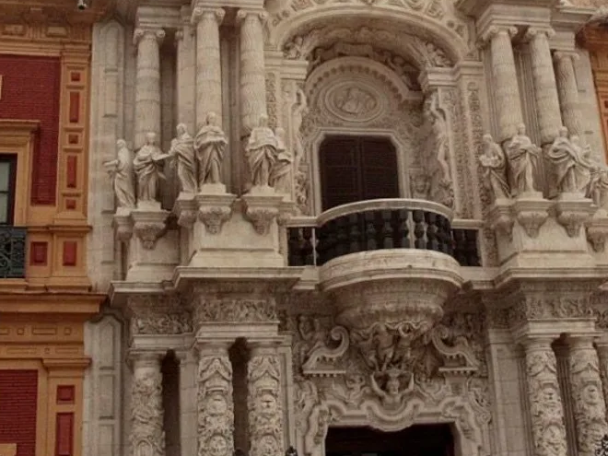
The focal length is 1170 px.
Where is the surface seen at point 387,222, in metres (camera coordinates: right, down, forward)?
(1.19, -0.08, 16.50)

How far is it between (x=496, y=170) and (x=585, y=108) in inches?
111

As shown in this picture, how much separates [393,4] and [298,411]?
22.2 feet

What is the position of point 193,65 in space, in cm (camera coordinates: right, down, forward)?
(-163, -242, 1748)

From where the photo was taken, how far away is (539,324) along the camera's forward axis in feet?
54.6

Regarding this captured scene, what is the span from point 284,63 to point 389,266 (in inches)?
163

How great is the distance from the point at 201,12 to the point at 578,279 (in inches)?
268

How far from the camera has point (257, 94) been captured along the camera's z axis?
17158mm

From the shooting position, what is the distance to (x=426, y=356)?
17028mm

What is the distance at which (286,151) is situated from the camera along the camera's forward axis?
662 inches

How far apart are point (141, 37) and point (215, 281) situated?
4.41m

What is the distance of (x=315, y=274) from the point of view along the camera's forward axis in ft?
54.2

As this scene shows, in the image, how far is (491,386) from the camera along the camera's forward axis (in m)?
17.0

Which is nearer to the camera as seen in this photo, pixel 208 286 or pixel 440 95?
pixel 208 286

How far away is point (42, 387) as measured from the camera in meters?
16.4

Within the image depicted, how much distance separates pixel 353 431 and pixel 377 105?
5511mm

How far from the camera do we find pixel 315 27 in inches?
731

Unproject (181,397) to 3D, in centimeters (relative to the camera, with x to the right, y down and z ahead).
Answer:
(-161, 225, 1592)

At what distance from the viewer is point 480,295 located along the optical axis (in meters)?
17.2
